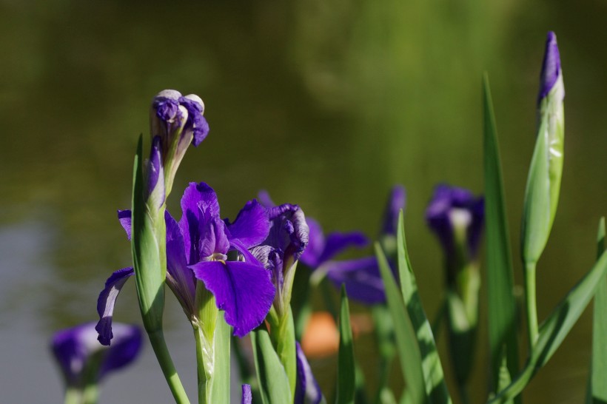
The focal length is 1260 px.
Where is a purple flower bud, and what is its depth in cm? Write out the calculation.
Pixel: (176, 128)
Endpoints: (167, 194), (180, 92)
Size in pixels = sqrt((180 - 167)^2 + (194 - 92)^2) = 103 px
Physical size ≈ 5.0 cm
Distance = focal length * physical size / size in pixels = 1260 * 5.0 / 103 = 61.2 cm
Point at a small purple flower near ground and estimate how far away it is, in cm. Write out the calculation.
Pixel: (93, 354)
Endpoints: (56, 359), (141, 342)
Size in pixels = sqrt((141 - 56)^2 + (359 - 342)^2) = 87 px
Physical size ≈ 6.0 cm
Distance = focal length * physical size / size in pixels = 1260 * 6.0 / 87 = 86.9 cm
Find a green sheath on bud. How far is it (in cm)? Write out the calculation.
Pixel: (545, 159)
Endpoints: (532, 263), (552, 32)
Size in pixels = sqrt((552 - 532)^2 + (263 - 32)^2) = 232 px
Physical size ≈ 12.9 cm
Distance = focal length * physical size / size in pixels = 1260 * 12.9 / 232 = 70.1 cm
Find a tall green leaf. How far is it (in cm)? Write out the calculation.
Pixel: (498, 254)
Endpoints: (485, 74), (496, 389)
Size in pixels = sqrt((496 - 485)^2 + (389 - 74)^2) = 315 px
Physical size ≈ 18.2 cm
Distance = focal length * physical size / size in pixels = 1260 * 18.2 / 315 = 72.8 cm
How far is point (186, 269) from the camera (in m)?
0.643
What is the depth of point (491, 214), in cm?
72.6
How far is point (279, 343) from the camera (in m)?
0.669
